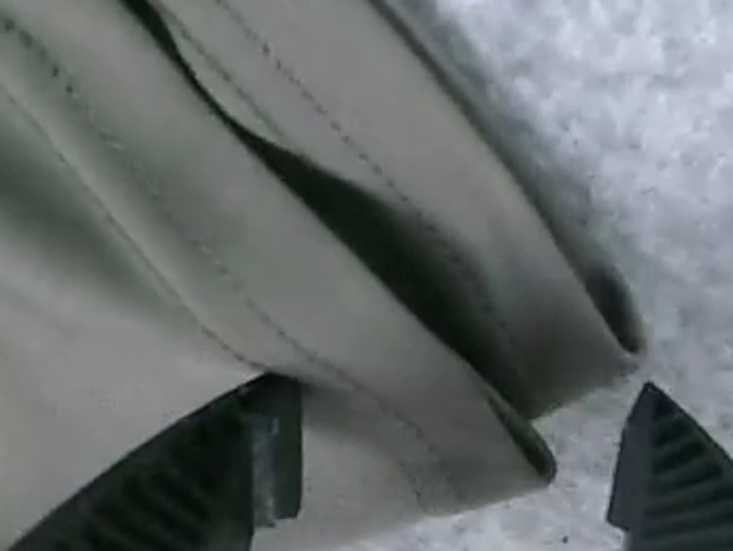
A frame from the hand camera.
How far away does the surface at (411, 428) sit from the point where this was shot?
Depth: 13.1 centimetres.

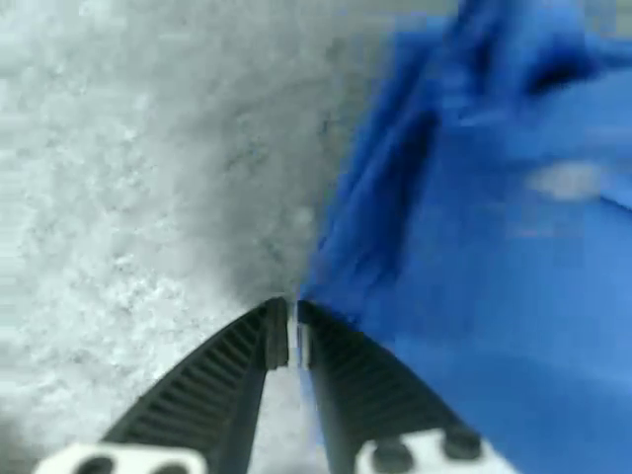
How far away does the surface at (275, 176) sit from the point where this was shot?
Depth: 11.1 centimetres.

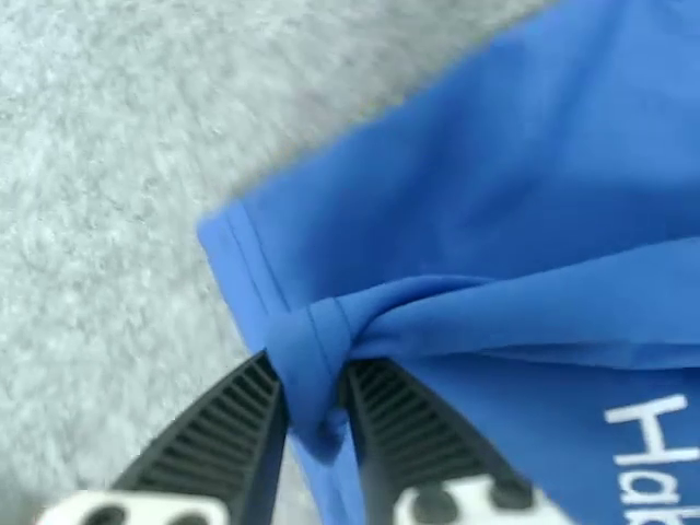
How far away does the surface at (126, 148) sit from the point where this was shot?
Depth: 19.3 centimetres.

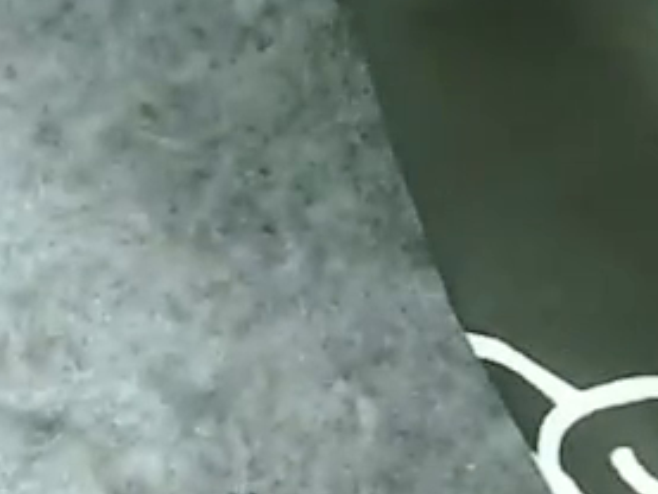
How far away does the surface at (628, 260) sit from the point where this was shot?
Depth: 14.7 centimetres.

